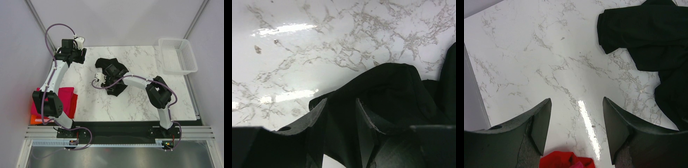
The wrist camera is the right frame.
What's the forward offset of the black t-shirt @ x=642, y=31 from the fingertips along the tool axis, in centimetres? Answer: 22 cm.
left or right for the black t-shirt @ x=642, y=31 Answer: Right.
